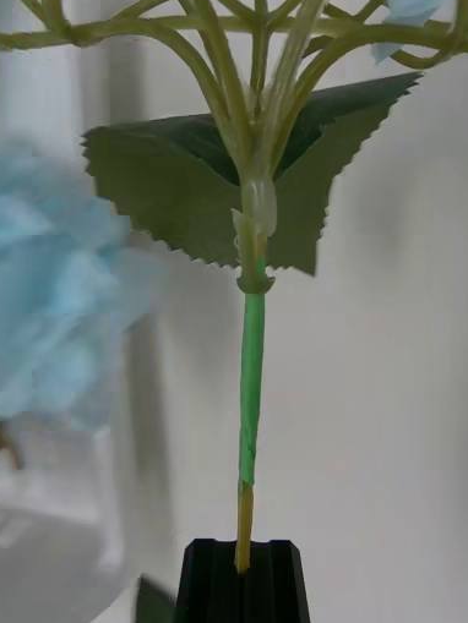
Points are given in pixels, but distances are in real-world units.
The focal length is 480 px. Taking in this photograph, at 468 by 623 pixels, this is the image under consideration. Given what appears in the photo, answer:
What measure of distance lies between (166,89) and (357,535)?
27.8 cm

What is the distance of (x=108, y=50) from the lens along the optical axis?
0.262 metres

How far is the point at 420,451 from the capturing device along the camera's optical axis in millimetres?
262

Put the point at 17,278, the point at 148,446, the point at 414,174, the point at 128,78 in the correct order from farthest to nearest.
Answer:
the point at 148,446
the point at 128,78
the point at 414,174
the point at 17,278

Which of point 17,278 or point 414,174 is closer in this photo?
point 17,278

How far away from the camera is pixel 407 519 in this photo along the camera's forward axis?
0.273 metres

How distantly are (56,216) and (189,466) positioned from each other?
18.0 centimetres

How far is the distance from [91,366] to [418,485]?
0.628 ft

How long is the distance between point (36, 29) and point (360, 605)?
1.272 ft

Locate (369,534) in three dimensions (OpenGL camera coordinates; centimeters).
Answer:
(8.1, -13.3, -28.2)

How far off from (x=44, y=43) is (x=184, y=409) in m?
0.220

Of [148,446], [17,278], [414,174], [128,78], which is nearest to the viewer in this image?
[17,278]

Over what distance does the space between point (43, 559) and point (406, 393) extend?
242 mm

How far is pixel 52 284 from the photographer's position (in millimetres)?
196

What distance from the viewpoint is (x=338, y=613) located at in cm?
30.2

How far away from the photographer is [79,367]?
198 mm

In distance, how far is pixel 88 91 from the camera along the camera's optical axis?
259 millimetres

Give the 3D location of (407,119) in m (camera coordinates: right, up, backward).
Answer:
(0.083, 0.092, -0.227)

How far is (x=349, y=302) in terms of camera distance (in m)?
0.255

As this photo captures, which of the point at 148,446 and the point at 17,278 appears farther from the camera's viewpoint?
the point at 148,446

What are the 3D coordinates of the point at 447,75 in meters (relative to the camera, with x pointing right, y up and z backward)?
(0.099, 0.109, -0.218)

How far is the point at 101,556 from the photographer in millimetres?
296
